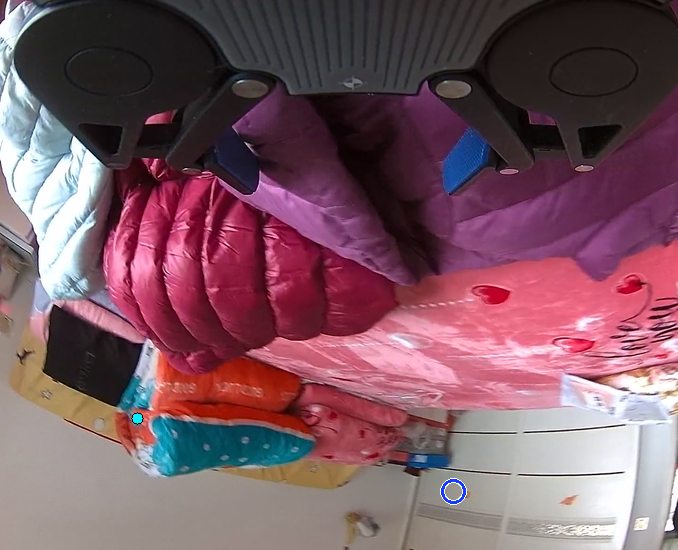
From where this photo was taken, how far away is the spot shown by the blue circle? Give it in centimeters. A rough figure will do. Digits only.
196

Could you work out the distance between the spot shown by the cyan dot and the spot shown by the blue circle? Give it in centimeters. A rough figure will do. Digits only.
206

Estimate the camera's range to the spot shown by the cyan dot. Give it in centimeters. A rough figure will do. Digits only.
88

